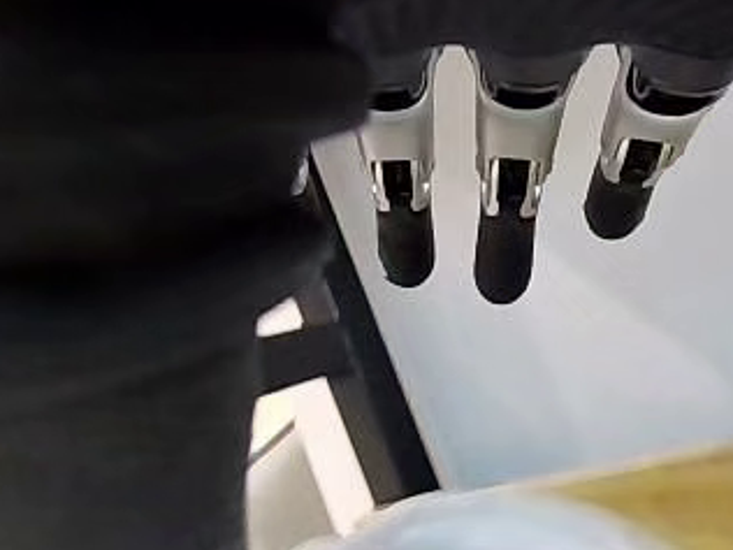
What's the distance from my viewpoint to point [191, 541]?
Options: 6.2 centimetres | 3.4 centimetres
6.2 centimetres
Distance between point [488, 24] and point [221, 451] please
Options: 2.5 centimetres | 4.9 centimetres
4.9 centimetres
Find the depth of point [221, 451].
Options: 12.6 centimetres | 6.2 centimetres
6.2 centimetres
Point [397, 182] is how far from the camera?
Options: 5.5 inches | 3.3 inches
5.5 inches
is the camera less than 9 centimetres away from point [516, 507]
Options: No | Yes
No
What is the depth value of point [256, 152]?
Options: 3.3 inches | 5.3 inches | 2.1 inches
2.1 inches
